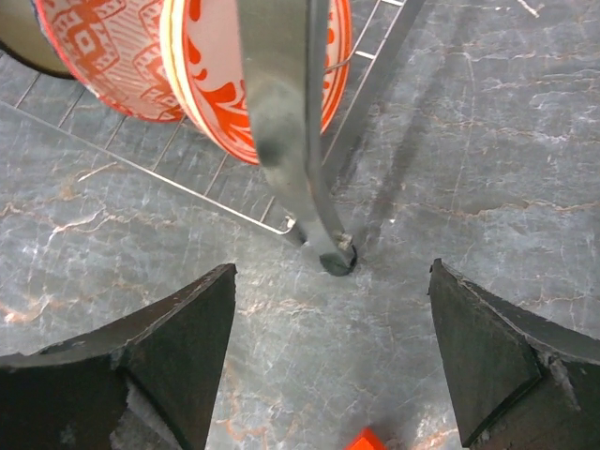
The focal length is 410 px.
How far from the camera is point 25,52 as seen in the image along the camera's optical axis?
239mm

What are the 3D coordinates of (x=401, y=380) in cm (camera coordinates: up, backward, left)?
(-8.9, -22.8, -5.9)

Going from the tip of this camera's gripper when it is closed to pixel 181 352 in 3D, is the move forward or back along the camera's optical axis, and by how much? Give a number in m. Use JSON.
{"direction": "back", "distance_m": 0.050}

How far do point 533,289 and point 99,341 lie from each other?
22.7 centimetres

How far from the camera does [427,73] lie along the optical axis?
0.902 ft

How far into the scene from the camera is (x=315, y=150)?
0.385 feet

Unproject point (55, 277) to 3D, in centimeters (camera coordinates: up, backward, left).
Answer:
(-3.7, -29.5, 16.8)

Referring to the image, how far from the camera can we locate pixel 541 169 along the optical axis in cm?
24.1

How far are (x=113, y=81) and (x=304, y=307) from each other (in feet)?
0.532

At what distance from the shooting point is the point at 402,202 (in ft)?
0.836

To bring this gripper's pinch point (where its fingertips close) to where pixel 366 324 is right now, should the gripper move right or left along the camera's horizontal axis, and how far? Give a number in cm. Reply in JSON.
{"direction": "right", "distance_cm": 2.8}

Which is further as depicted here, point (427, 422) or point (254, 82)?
point (427, 422)

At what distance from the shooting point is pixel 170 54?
6.50 inches

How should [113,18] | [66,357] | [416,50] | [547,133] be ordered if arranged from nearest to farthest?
[66,357]
[113,18]
[547,133]
[416,50]

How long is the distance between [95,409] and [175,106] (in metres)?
0.214

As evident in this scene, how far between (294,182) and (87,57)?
0.467ft

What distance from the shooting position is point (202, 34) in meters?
0.161

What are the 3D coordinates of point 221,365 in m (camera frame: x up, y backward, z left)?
(-0.045, -0.133, 0.025)

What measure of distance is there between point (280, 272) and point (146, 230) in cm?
10.1

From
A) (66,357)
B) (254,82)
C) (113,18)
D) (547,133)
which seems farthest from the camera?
(547,133)

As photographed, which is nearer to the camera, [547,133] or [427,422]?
[427,422]

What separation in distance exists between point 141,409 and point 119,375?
12 millimetres

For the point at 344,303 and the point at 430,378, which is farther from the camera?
the point at 344,303

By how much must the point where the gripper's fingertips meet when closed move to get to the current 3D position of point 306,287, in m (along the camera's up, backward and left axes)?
(-0.022, -0.106, 0.008)

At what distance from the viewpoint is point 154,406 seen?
0.085 m

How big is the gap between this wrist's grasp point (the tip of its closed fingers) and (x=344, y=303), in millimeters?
104

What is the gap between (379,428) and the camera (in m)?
0.224
